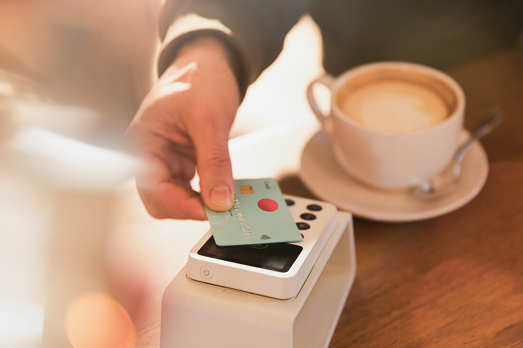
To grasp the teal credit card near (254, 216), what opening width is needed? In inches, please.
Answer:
2.0 inches or so.
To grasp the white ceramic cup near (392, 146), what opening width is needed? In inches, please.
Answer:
3.9 inches or so.
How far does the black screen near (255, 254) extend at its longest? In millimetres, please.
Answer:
Approximately 59 millimetres.
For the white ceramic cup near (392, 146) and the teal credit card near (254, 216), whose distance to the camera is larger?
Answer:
That's the white ceramic cup.
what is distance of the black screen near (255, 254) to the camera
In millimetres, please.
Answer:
Roughly 397 millimetres from the viewpoint.
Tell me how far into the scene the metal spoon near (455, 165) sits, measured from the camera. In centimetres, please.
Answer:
Roughly 54.9 centimetres from the viewpoint.
